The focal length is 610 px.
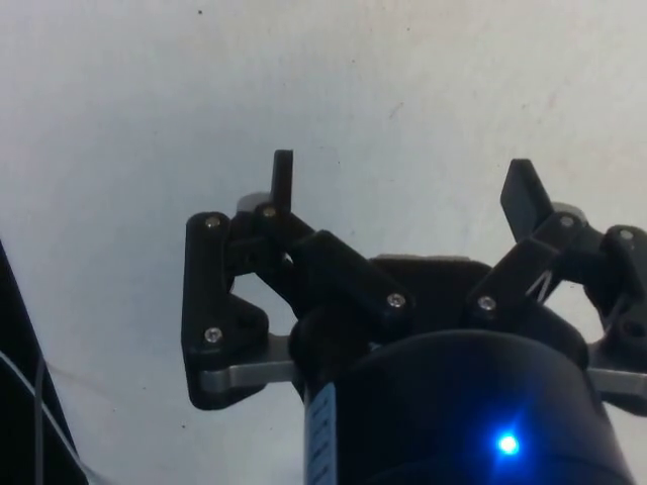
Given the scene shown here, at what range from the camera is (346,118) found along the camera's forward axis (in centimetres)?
41.4

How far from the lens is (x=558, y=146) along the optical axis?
1.363ft

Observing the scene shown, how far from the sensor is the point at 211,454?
25.30 inches

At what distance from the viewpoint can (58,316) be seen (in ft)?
1.776

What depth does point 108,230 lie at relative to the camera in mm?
483

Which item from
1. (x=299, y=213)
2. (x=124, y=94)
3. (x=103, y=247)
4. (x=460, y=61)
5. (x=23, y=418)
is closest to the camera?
(x=460, y=61)

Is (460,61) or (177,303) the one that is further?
(177,303)

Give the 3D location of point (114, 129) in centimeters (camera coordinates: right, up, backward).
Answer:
(-14.7, 8.6, -43.2)

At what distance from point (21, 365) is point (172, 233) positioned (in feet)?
0.747

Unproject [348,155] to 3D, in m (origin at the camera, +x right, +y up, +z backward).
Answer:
(0.016, 0.069, -0.430)

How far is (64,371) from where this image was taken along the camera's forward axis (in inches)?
22.92

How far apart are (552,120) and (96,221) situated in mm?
339

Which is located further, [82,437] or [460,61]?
[82,437]

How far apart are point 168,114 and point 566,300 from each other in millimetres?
335

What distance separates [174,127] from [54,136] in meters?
0.088

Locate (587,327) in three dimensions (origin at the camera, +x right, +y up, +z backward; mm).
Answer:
(215, -61, -508)

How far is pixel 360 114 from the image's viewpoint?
412 mm

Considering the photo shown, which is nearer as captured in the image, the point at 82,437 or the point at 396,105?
the point at 396,105

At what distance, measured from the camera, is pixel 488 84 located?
0.394 meters

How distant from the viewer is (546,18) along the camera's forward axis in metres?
0.368

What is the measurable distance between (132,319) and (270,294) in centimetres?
12.7

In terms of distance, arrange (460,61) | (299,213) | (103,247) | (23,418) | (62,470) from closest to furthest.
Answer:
(460,61)
(299,213)
(103,247)
(23,418)
(62,470)

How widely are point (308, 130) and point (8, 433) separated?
47.5cm
